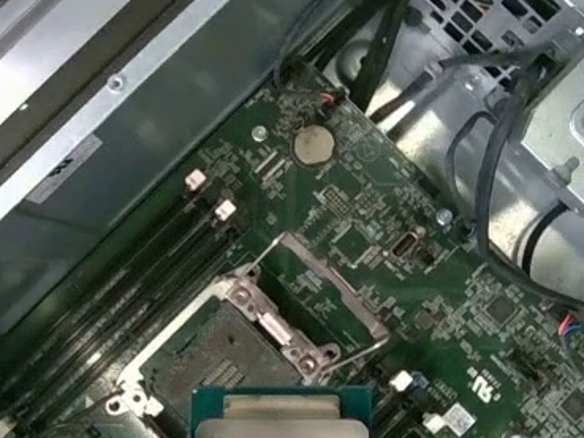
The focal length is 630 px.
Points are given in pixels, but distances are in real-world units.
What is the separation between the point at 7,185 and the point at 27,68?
0.672 feet

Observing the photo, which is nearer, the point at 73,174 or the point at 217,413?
the point at 217,413

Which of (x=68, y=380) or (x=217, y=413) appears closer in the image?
(x=217, y=413)

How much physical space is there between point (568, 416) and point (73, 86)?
0.911ft

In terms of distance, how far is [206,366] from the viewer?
0.991ft

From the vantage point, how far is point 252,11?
219mm

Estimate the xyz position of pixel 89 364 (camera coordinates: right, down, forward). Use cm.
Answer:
(-10.0, 7.2, 30.1)

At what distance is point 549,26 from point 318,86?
108mm

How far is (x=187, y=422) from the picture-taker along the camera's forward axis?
0.299m

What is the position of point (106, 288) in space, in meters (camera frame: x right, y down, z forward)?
(-0.091, 0.034, 0.304)

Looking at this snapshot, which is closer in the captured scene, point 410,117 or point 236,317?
point 236,317

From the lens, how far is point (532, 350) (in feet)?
1.034

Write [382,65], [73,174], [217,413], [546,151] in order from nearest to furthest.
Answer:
[217,413] → [73,174] → [546,151] → [382,65]

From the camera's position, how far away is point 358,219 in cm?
31.6

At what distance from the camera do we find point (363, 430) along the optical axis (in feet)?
0.509

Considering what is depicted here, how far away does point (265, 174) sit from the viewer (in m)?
0.315

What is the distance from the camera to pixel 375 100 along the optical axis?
1.108 feet

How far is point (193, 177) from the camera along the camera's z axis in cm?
29.5

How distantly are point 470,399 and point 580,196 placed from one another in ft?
0.400

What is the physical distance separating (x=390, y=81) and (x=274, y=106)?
6.7 cm

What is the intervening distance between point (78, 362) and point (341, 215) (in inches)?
5.85

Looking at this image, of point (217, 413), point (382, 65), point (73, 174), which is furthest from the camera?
point (382, 65)

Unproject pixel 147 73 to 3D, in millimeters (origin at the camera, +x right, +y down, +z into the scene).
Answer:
(-39, -39, 166)
